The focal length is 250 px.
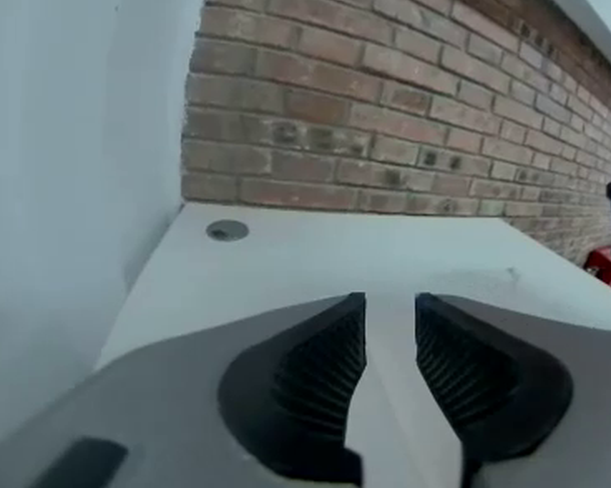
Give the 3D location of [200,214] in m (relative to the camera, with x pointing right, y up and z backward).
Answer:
(-0.187, 0.045, -0.460)

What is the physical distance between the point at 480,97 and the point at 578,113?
525 millimetres

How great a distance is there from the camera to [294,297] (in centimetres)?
32.6

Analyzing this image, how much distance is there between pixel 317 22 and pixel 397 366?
0.521 metres

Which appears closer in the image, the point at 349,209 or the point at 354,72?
the point at 354,72

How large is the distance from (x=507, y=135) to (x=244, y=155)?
0.647 m

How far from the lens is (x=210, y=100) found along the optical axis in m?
0.399

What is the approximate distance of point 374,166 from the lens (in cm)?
48.8

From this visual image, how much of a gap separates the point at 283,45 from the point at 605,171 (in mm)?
1454

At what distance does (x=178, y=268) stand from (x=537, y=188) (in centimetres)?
95.5

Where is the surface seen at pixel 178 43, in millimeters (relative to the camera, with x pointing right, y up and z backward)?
(-225, 286, -319)

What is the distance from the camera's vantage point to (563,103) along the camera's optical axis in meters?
0.420

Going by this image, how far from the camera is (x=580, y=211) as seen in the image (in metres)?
0.686

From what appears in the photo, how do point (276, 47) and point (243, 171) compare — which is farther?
point (243, 171)

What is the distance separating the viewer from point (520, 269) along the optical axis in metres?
0.378

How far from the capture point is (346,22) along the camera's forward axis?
33.5cm

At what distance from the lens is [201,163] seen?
17.96 inches

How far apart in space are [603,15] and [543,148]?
1.488 feet

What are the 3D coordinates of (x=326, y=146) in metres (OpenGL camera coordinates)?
(0.033, 0.183, -0.458)

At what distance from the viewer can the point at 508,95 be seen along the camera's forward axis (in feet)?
1.344

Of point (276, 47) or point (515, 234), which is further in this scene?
point (515, 234)
